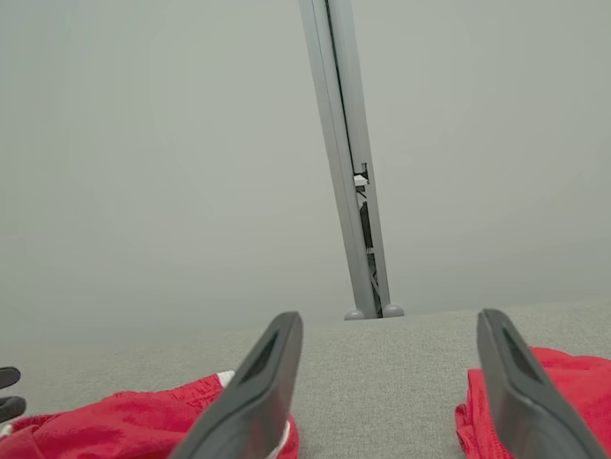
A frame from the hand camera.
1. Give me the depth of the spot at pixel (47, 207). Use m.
0.852
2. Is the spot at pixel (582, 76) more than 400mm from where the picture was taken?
Yes
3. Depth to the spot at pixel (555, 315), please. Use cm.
42.4
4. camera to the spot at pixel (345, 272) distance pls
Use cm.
77.6
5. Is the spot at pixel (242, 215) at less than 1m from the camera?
Yes
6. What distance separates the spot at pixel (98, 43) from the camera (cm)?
74.3
